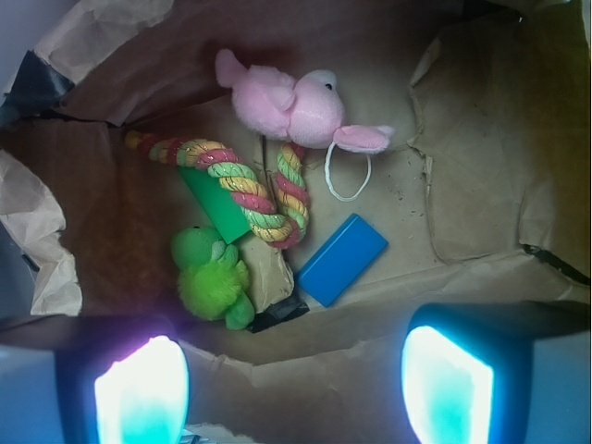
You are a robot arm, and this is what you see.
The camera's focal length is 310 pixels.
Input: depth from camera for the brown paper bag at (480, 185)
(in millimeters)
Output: 201
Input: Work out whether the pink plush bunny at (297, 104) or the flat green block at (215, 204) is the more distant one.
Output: flat green block
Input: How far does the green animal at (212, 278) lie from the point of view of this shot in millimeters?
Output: 192
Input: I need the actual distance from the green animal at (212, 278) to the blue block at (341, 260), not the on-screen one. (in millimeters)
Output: 88
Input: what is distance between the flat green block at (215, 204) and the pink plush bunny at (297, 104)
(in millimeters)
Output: 87
